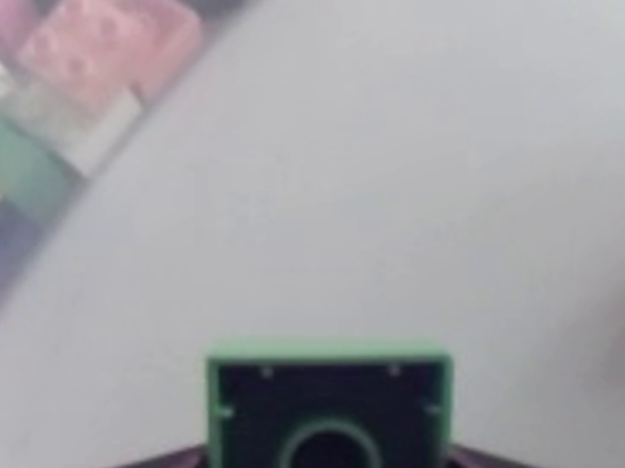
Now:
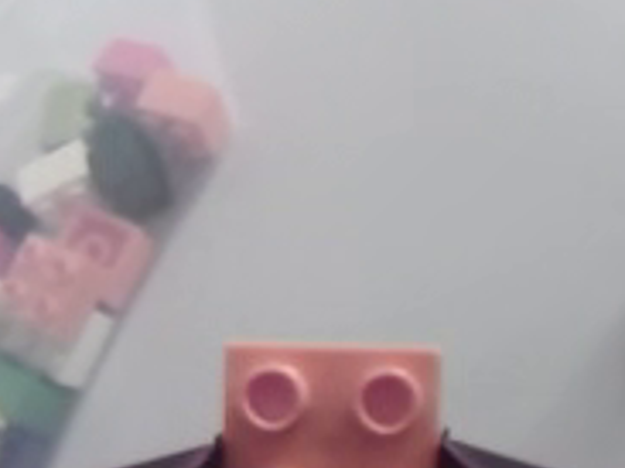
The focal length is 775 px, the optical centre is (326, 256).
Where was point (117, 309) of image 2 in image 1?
[149, 98]
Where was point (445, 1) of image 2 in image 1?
out of view
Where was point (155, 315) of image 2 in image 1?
[183, 118]
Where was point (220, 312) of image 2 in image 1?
[261, 129]
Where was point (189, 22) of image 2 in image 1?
out of view
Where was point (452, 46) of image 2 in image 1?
out of view
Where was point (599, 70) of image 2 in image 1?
out of view
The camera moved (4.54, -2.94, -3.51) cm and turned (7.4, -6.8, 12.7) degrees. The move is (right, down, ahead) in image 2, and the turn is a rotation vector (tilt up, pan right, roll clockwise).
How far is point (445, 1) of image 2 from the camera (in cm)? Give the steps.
Same point in image 1: out of view, so can't triangulate
Depth ≈ 34.3 cm
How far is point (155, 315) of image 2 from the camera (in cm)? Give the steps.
Same point in image 1: (183, 118)
Lens distortion: small
Without the rotation = (183, 118) rotated by (-7.4, 6.8, -12.7) degrees = (262, 244)
Shift in x = 262 − 155 = 107 px
Pixels from centre = 262 − 326 = -64 px
Depth = (focal length × move right − pixels from centre × move ahead) / shift = (775 × 4.54 − (-64) × (-3.51)) / 107 = (3518.5 − 224.64) / 107 = 3293.86 / 107 = 30.8 cm
